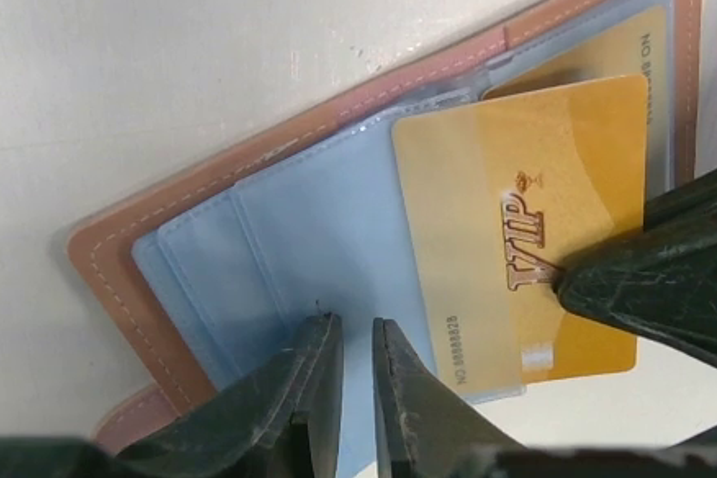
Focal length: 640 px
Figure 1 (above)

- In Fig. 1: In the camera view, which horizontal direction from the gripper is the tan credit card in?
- Right.
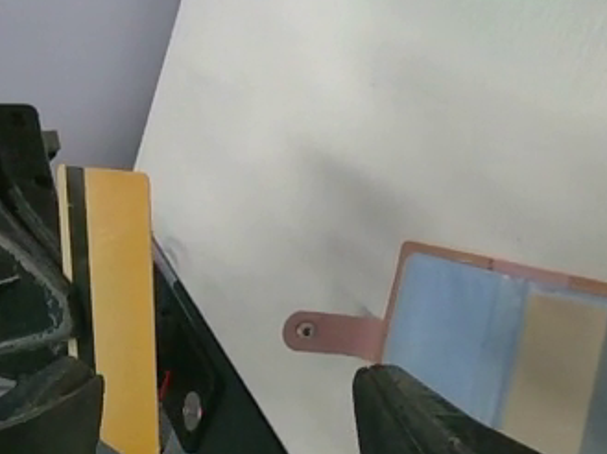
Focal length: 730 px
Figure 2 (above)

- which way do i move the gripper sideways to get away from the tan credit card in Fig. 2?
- Right.
